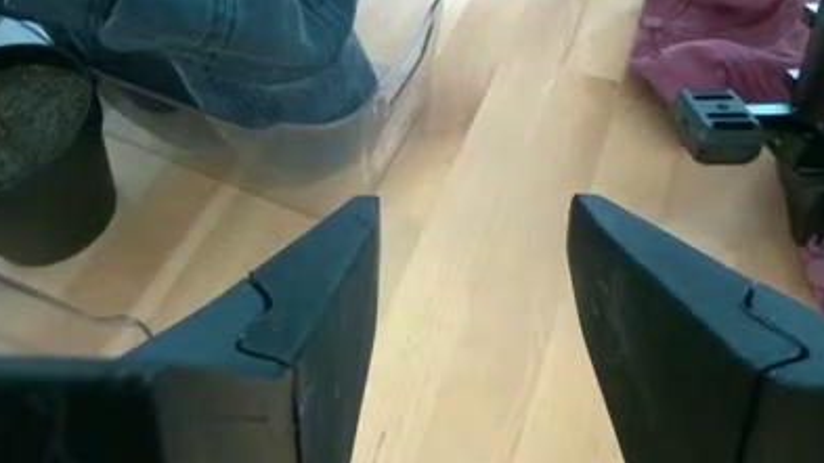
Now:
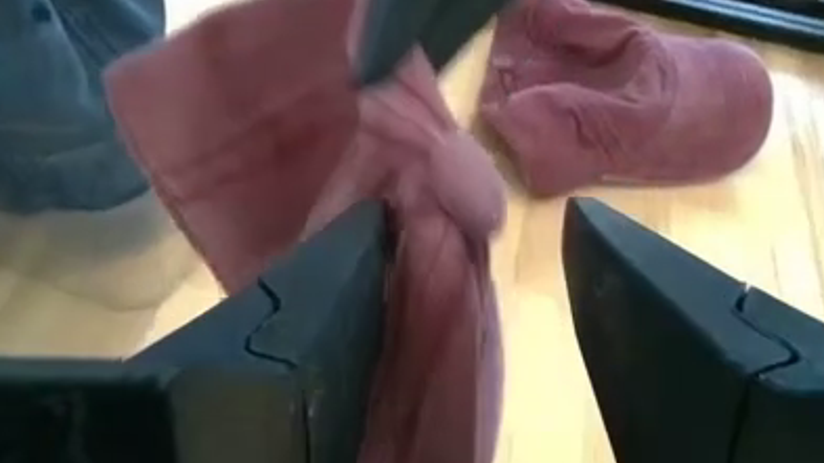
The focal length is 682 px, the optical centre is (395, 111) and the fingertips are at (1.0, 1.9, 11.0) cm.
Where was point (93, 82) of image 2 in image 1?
[307, 26]
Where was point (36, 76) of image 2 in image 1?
[272, 16]
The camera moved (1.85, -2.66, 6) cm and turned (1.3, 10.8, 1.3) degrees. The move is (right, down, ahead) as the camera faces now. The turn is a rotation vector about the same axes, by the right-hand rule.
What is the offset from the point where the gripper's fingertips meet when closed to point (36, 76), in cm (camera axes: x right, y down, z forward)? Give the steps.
Same point in image 1: (272, 16)
Lens distortion: small
Corrected for the turn = (272, 16) rotated by (-1.3, -10.8, -1.3) degrees = (131, 32)
Parallax in x = 131 - 36 = 95 px
Pixels from centre = 131 - 395 = -264 px
Depth = (focal length × move right - pixels from centre × move ahead) / parallax = (682 × 1.85 - (-264) × 6) / 95 = (1261.7 - (-1584)) / 95 = 2845.7 / 95 = 30.0 cm
Right of the camera ≈ -16.0 cm
Down from the camera ≈ -1.6 cm
Offset = (right, down, depth) - fingertips = (-16.0, -1.6, 30.0) - (1.0, 1.9, 11.0) = (-17.0, -3.5, 19.0) cm
If I closed now, would that point be between the fingertips? no
